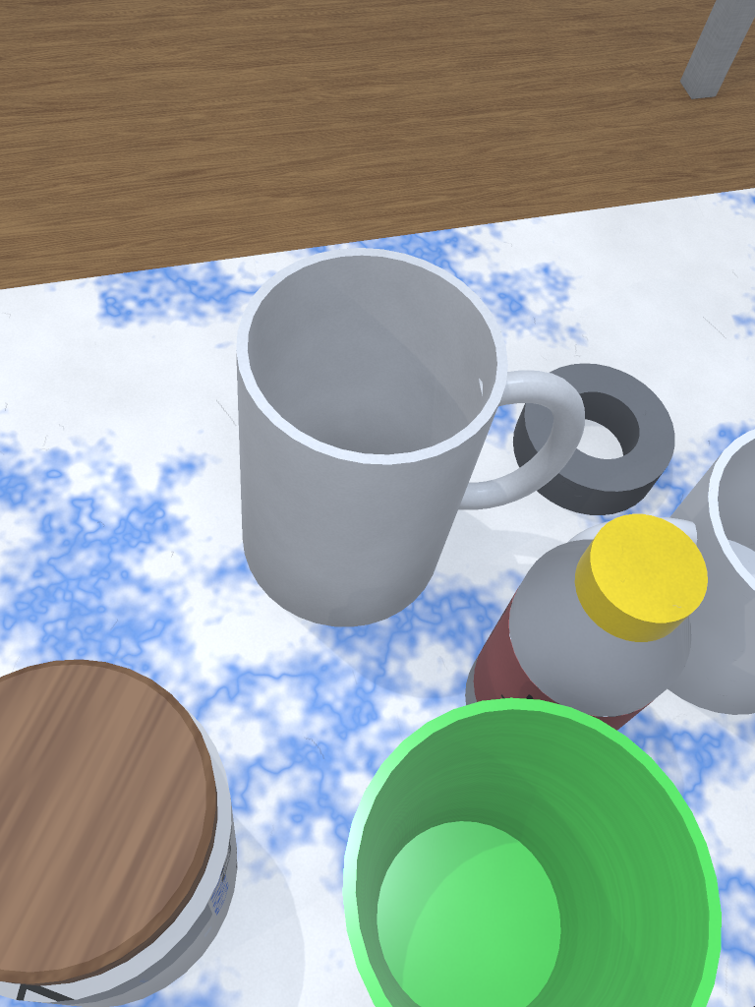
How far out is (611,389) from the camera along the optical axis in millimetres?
373

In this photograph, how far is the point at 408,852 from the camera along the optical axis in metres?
0.291

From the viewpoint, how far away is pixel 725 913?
297mm

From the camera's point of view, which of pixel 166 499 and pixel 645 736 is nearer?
pixel 645 736

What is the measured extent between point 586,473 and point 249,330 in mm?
156

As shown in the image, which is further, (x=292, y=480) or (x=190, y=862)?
(x=292, y=480)

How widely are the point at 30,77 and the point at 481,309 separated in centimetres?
162.0

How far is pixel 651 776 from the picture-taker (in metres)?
0.234

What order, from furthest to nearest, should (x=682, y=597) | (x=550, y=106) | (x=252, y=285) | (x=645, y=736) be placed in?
(x=550, y=106) > (x=252, y=285) > (x=645, y=736) > (x=682, y=597)

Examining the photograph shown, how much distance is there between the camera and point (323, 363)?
31.0cm

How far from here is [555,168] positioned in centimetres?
162.9

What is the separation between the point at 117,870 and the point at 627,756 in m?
0.127

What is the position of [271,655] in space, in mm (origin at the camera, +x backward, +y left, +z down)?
(-322, 37, 53)

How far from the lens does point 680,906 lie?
0.229 m

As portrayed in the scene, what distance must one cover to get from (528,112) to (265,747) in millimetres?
1635

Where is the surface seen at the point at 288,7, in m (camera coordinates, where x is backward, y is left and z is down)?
(-1.771, 0.171, -0.952)

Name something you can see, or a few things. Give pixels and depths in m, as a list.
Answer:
- mug [373,391]: 0.326 m
- bottle [598,622]: 0.233 m

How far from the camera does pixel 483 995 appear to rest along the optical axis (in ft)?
0.897
